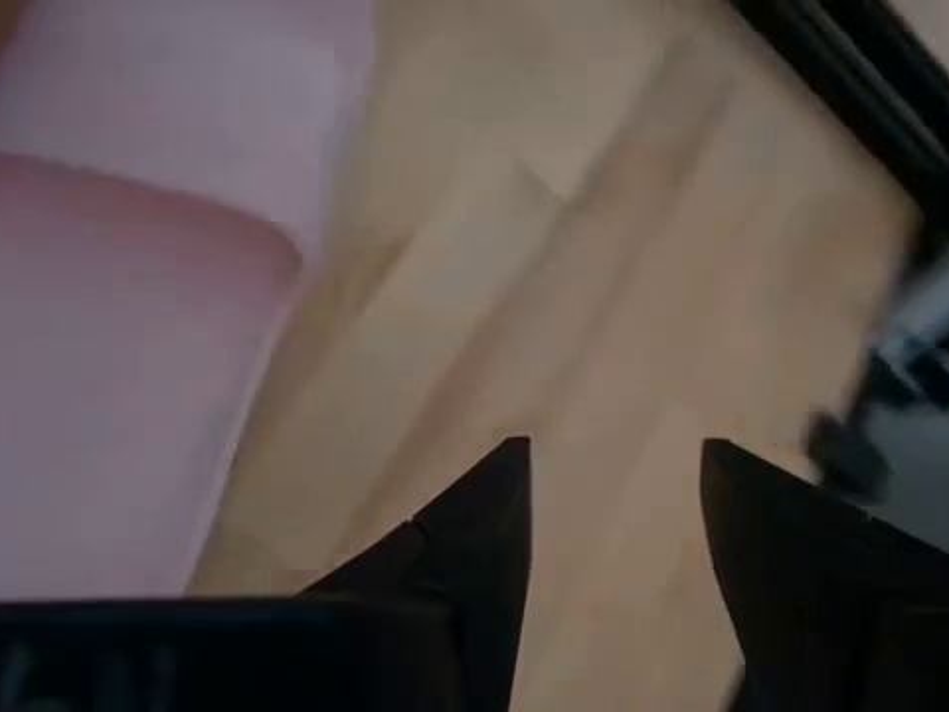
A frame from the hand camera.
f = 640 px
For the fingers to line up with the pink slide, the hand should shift 13.0 centimetres left.
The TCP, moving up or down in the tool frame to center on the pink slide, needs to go 4.7 centimetres up.
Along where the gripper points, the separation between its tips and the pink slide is 9.3 centimetres.
